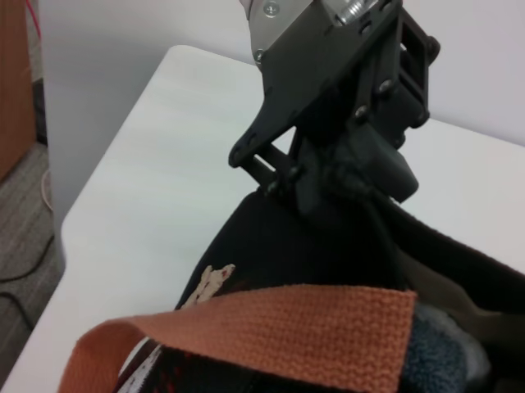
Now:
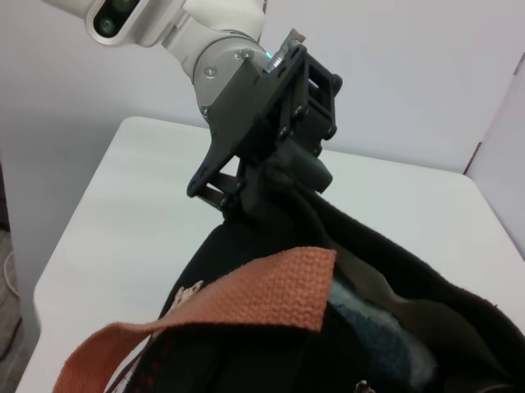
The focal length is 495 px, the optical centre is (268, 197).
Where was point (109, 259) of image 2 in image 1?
[142, 200]
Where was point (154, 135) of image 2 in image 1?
[201, 68]
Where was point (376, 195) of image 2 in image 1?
[432, 162]
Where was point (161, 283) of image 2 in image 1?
[193, 233]
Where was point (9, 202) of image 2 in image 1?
[48, 120]
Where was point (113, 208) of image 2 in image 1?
[151, 144]
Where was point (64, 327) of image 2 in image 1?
[89, 267]
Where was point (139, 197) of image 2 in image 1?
[178, 136]
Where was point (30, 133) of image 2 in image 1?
[74, 51]
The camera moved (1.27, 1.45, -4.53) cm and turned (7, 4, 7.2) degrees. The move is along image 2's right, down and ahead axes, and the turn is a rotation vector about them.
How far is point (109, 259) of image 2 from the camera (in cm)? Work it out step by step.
Match in image 1: (142, 200)
Lens distortion: small
With the camera's turn undone = (142, 200) rotated by (-7, -4, -7.2) degrees = (108, 280)
Shift in y = 280 - 259 = 21 px
Pixels from centre = 280 - 197 = 83 px
Depth = (focal length * move down - pixels from centre * move ahead) / shift = (495 * 1.45 - 83 * (-4.53)) / 21 = (717.75 - (-375.99)) / 21 = 1093.74 / 21 = 52.1 cm
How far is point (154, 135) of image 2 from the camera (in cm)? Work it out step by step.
Match in image 1: (201, 68)
Lens distortion: small
With the camera's turn undone = (201, 68) rotated by (-7, -4, -7.2) degrees = (156, 141)
Shift in y = 141 - 135 = 6 px, too small to triangulate
Estimated depth: about 74.8 cm
